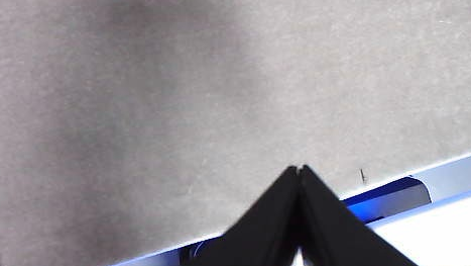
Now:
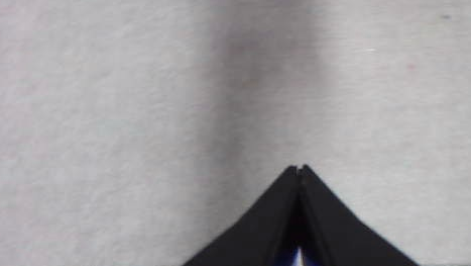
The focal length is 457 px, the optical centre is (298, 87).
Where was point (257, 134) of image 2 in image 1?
[128, 77]
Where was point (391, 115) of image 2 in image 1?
[269, 42]
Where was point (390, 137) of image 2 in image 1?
[270, 63]
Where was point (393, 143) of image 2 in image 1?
[273, 68]
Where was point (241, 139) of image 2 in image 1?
[111, 85]
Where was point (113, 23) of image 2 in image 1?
out of view
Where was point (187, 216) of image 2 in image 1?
[61, 174]
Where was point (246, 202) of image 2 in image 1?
[126, 150]
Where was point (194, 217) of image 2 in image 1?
[69, 174]
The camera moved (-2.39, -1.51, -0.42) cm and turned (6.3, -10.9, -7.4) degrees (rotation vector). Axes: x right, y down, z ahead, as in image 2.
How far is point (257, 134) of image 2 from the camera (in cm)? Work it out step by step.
In image 1: (128, 77)
Lens distortion: small
With the camera's turn undone = (128, 77) rotated by (-6.3, 10.9, 7.4) degrees = (221, 111)
Parallax in x = 221 - 257 = -36 px
Pixels from centre = 221 - 298 = -77 px
Depth = (focal length × move right - pixels from centre × move ahead) / parallax = (457 × (-2.39) - (-77) × (-0.42)) / (-36) = (-1092.23 - 32.34) / (-36) = -1124.57 / (-36) = 31.2 cm
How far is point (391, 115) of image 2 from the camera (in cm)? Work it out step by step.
In image 1: (269, 42)
Lens distortion: small
With the camera's turn undone = (269, 42) rotated by (-6.3, 10.9, 7.4) degrees = (359, 95)
Parallax in x = 359 - 391 = -32 px
Pixels from centre = 359 - 298 = 61 px
Depth = (focal length × move right - pixels from centre × move ahead) / parallax = (457 × (-2.39) - 61 × (-0.42)) / (-32) = (-1092.23 - (-25.62)) / (-32) = -1066.61 / (-32) = 33.3 cm
